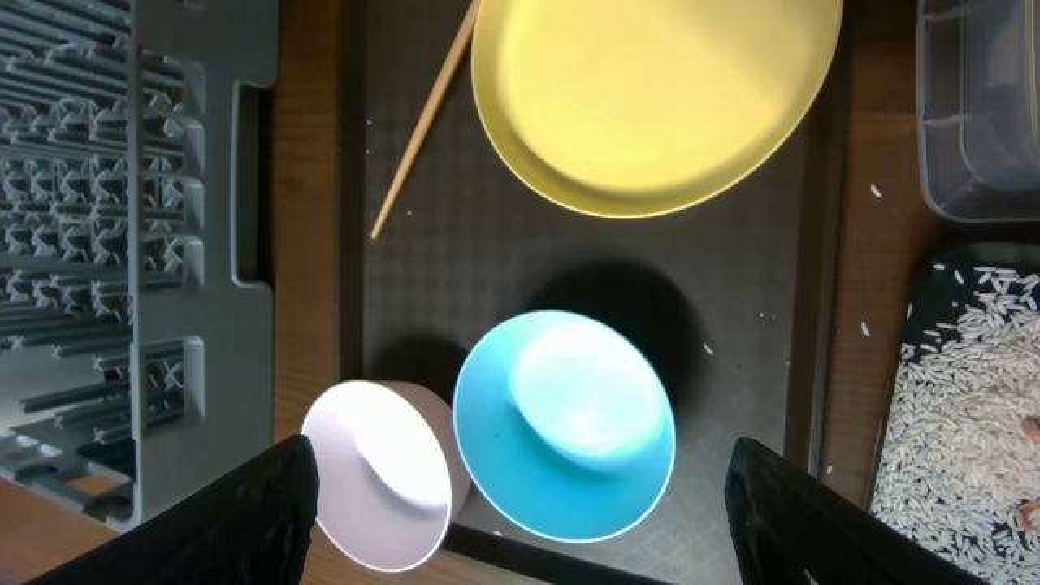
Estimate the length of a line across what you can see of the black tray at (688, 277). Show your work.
Physical span ≈ 30.7 cm
Opposite edges: (340, 278), (827, 314)
Apparent span = √((827 − 340)² + (314 − 278)²) = 488 px
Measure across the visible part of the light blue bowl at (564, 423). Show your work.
Physical span ≈ 12.0 cm
Opposite edges: (511, 319), (618, 534)
Apparent span = √((618 − 511)² + (534 − 319)²) = 240 px
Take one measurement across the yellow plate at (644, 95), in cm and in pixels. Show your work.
Physical span ≈ 17.1 cm
Opposite edges: (478, 108), (808, 108)
Apparent span = 808 − 478 = 330 px
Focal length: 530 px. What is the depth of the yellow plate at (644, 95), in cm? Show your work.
Distance from the camera = focal length × physical span ÷ apparent span = 530 × 17.1 ÷ 330 = 27.5 cm
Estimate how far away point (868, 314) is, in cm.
24.8
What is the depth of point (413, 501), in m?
0.368
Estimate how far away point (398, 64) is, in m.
0.350
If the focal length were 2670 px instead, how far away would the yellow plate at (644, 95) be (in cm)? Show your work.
Distance from the camera = focal length × physical span ÷ apparent span = 2670 × 17.1 ÷ 330 = 138.4 cm
